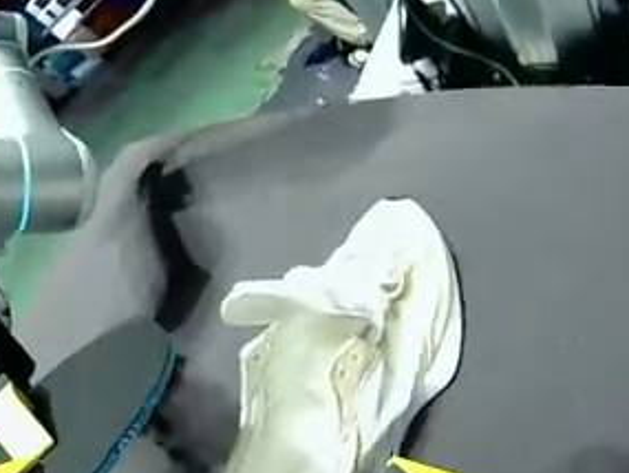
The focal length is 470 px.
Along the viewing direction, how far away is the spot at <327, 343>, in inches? It's 12.7 in away.
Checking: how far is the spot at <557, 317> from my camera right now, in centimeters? Depth: 30.8 cm.
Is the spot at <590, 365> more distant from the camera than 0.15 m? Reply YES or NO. YES
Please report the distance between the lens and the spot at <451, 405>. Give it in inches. I'd say 12.3 in.
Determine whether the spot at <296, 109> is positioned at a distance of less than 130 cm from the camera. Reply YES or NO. YES
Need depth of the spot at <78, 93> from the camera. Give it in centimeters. Around 486.0 cm.
